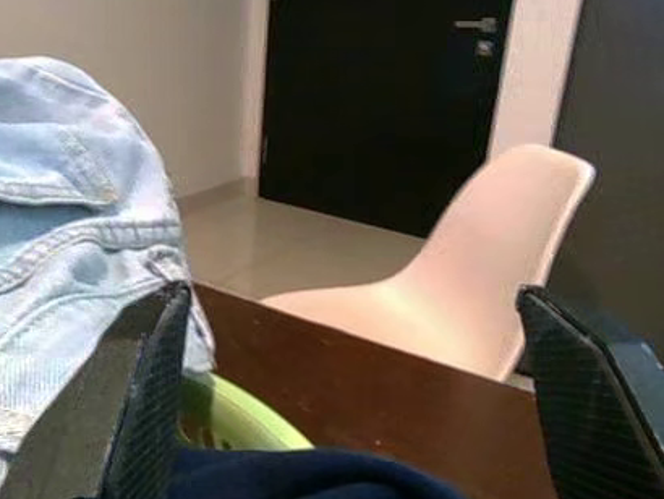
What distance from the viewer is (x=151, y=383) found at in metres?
0.086

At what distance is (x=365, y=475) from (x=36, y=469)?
110 millimetres

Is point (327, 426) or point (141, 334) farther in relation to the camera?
point (327, 426)

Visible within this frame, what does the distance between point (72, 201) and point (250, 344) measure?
10.84 inches

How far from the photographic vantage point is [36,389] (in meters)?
0.171

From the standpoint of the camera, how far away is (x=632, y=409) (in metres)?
0.081

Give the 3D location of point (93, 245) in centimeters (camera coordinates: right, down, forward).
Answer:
(-8.8, -0.2, 23.7)

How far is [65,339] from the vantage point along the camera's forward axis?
19.9 centimetres

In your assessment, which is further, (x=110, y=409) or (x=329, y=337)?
(x=329, y=337)

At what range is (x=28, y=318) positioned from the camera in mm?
199

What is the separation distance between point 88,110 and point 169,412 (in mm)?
231

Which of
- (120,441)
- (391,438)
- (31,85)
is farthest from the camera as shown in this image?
(391,438)

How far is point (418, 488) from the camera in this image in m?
0.168

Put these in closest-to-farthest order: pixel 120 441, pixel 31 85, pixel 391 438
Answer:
pixel 120 441, pixel 31 85, pixel 391 438

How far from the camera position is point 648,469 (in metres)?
0.075

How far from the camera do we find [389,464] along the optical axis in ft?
0.573

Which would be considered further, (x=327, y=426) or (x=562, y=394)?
(x=327, y=426)

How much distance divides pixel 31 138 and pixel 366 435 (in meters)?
0.260

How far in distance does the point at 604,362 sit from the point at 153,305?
6.4cm

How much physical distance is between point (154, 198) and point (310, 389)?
0.719 feet

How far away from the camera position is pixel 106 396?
0.080 metres

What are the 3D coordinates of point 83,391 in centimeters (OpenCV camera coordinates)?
(-3.1, 1.8, 8.0)

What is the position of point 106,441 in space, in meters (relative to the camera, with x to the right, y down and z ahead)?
(-0.025, 0.022, 0.074)
